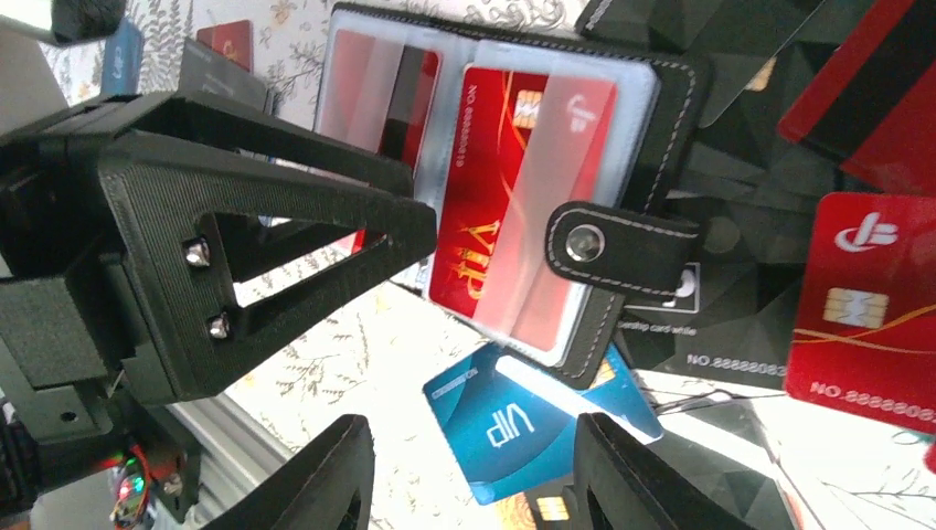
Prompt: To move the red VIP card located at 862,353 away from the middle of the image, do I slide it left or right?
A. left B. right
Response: B

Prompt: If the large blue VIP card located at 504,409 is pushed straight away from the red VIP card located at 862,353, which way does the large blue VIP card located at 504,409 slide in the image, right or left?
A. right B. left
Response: B

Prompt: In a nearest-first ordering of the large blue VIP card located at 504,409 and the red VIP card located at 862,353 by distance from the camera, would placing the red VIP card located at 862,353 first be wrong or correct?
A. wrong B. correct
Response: B

